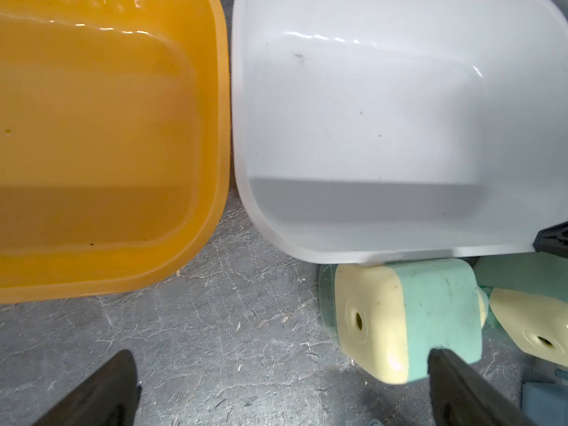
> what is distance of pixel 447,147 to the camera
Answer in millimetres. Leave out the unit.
257
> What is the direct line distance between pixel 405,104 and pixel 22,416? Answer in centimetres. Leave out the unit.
32.4
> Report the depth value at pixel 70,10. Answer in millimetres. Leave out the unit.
174
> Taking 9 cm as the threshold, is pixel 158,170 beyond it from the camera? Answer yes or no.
Yes
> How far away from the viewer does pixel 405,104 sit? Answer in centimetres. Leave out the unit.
24.7
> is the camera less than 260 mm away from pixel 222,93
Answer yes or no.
Yes
